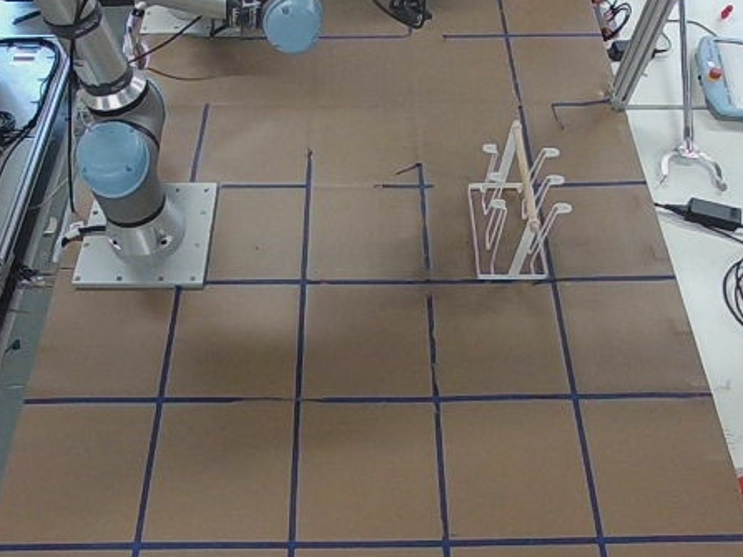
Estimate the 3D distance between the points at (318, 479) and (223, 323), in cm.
34.5
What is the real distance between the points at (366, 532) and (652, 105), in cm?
124.1
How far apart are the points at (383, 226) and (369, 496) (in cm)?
53.7
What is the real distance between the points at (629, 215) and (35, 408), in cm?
118.2
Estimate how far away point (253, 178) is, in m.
1.309
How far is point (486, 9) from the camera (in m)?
1.585
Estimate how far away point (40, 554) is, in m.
0.941
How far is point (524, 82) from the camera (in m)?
1.451
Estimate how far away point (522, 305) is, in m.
1.154
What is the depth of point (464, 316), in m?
1.145
